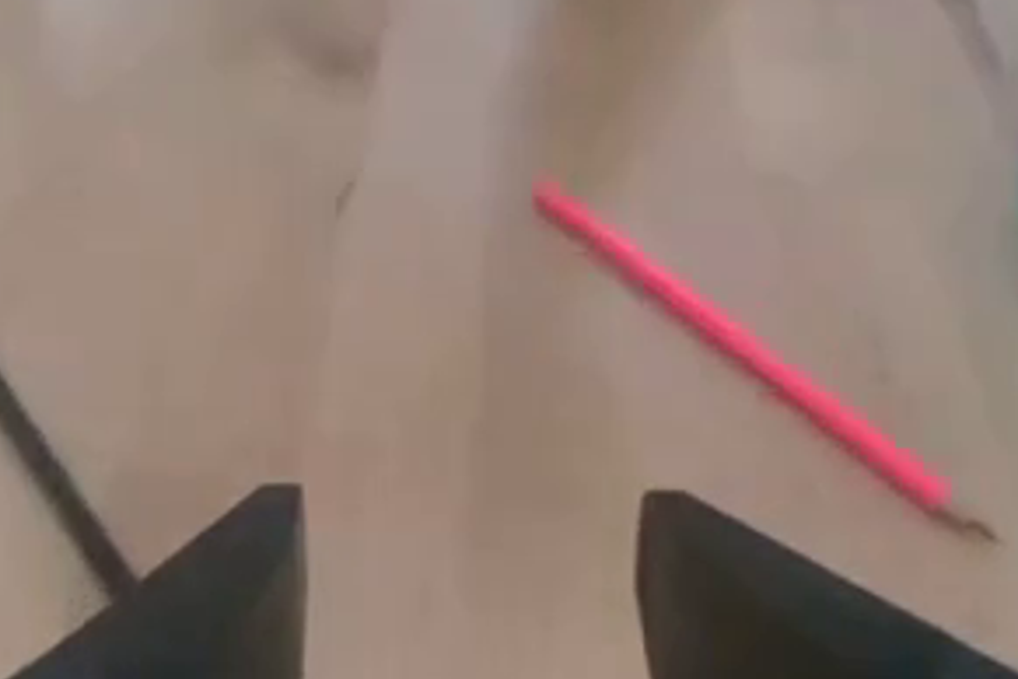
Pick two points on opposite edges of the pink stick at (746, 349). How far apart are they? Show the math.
Physical span ≈ 16.3 cm
Edge pixels: (537, 186), (948, 506)
Span in the image = √((948 − 537)² + (506 − 186)²) = 521 px
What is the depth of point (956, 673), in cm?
6.9
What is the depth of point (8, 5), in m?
0.493
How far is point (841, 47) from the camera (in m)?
0.470
